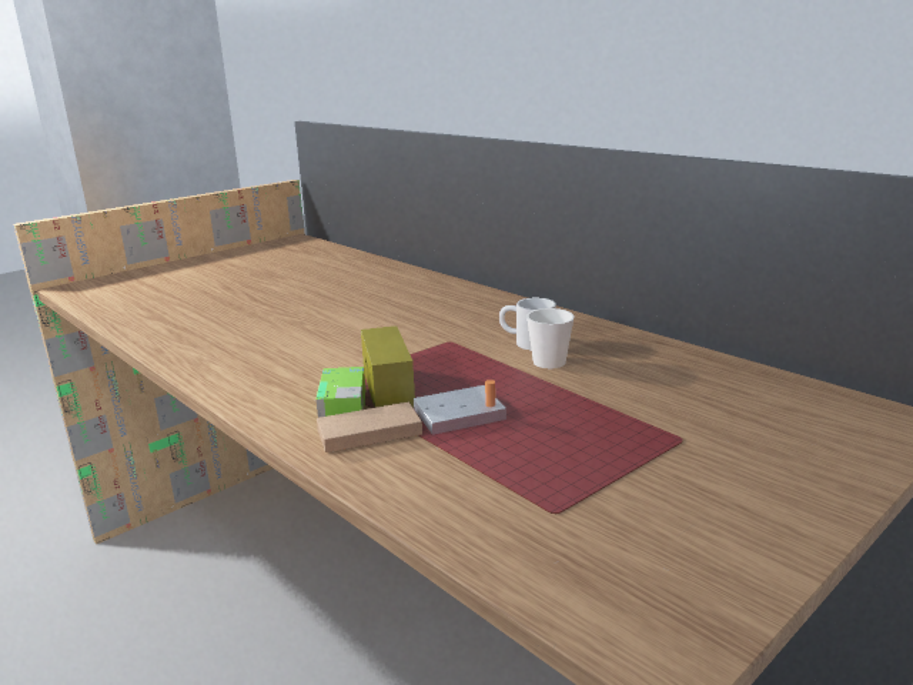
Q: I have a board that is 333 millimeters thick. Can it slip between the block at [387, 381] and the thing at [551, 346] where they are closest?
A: no
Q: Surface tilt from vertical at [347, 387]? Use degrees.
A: approx. 90 deg
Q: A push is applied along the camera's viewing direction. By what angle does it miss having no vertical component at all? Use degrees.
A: approx. 22 deg
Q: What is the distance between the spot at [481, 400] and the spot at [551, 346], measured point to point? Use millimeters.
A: approx. 195 millimeters
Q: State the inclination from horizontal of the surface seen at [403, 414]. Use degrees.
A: approx. 0 deg
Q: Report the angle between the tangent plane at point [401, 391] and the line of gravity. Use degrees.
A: approx. 0 deg
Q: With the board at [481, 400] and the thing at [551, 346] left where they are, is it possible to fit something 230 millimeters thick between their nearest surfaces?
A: no
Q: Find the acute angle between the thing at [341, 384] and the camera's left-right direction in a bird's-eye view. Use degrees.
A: approx. 86 deg
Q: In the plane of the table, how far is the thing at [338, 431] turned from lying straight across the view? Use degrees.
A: approx. 19 deg
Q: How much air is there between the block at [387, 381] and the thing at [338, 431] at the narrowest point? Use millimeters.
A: approx. 20 millimeters
